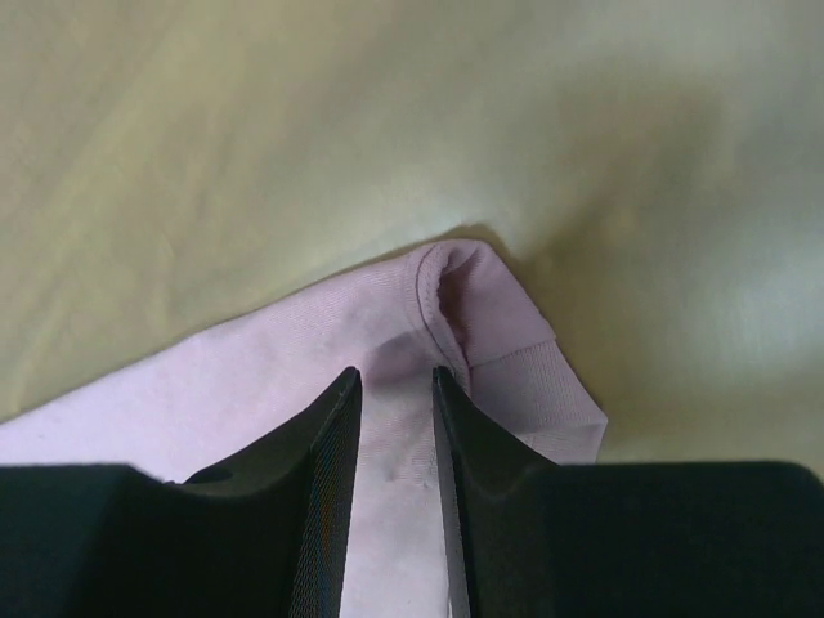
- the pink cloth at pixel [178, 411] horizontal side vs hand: left
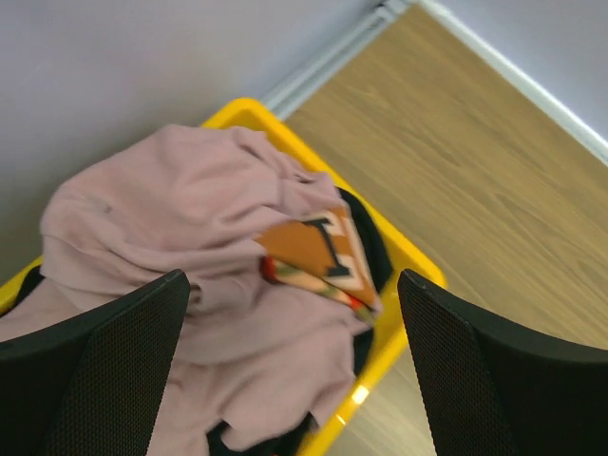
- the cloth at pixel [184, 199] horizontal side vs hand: left
